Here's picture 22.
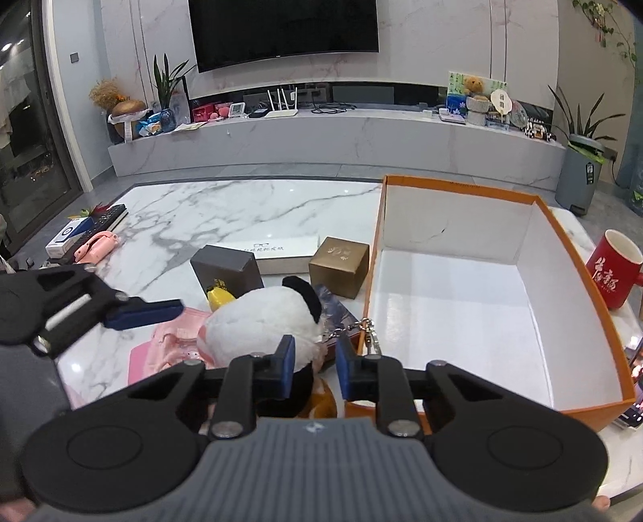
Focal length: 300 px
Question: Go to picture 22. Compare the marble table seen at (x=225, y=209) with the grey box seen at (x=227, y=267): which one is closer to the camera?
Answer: The grey box

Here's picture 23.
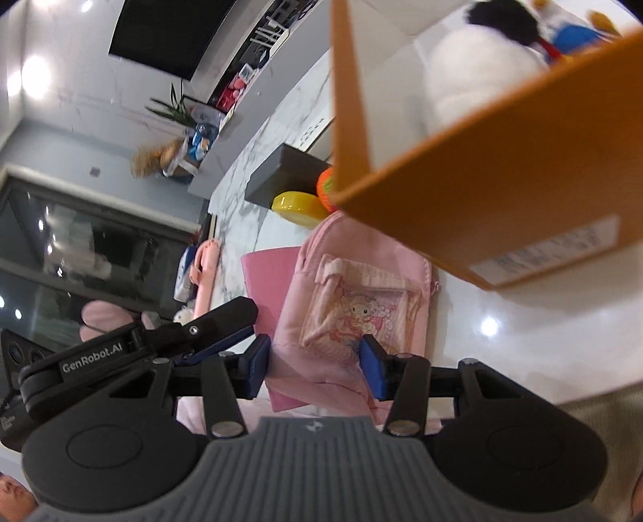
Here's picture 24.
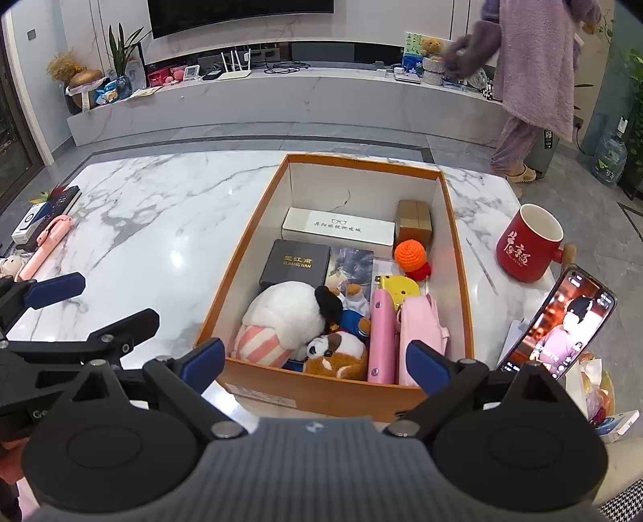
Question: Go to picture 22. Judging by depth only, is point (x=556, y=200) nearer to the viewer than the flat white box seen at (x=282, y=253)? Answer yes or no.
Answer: No

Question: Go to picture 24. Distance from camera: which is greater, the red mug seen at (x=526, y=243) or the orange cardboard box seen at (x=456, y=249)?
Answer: The red mug

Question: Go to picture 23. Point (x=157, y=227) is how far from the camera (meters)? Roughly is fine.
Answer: 2.5 m

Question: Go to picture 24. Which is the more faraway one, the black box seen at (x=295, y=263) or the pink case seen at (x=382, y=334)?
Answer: The black box

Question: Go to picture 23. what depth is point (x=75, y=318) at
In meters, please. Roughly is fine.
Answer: 2.1 m

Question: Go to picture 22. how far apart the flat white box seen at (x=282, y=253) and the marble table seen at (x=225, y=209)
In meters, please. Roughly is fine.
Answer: 0.2 m

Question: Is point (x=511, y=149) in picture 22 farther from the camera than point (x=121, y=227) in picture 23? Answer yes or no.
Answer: No

